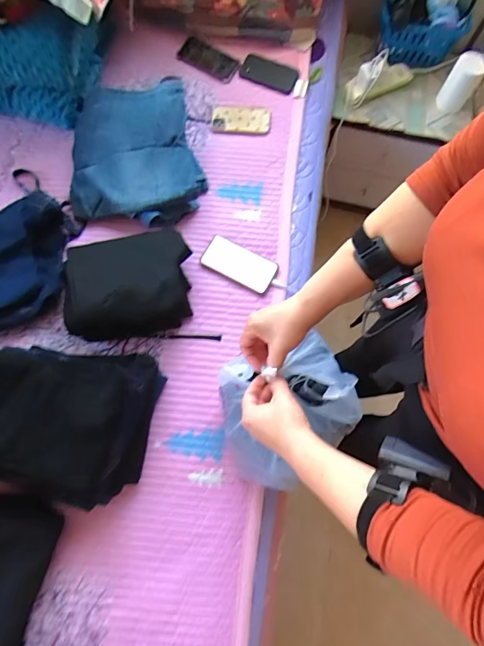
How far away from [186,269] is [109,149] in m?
0.303

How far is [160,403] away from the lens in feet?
2.475

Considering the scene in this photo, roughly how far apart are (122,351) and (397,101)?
1.024m

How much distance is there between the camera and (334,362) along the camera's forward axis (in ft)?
2.109

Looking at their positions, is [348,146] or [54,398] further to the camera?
[348,146]

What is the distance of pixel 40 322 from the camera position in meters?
0.783

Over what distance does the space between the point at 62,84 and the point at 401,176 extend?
96.4cm

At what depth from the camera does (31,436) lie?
1.976 feet

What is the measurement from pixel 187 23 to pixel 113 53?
21.0 cm

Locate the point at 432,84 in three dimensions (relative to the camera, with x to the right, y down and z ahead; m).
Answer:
(0.550, -0.689, 1.124)

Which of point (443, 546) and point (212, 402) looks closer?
point (443, 546)

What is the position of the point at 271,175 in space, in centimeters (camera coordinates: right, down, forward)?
(6.9, -34.7, 91.5)

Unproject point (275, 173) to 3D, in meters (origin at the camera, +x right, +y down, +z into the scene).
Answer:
(0.079, -0.353, 0.917)

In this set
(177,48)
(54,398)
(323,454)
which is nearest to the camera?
(323,454)

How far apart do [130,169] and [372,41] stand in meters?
0.951

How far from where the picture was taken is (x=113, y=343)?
77.4 cm

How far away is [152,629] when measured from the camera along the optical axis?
651 millimetres

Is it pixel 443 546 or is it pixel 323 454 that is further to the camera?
pixel 323 454

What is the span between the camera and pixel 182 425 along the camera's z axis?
744 mm

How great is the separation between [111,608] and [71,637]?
74mm

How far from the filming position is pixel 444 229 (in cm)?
26.8

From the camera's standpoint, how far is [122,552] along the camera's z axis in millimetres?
683

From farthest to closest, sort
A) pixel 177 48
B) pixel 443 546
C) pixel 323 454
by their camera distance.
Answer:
pixel 177 48, pixel 323 454, pixel 443 546
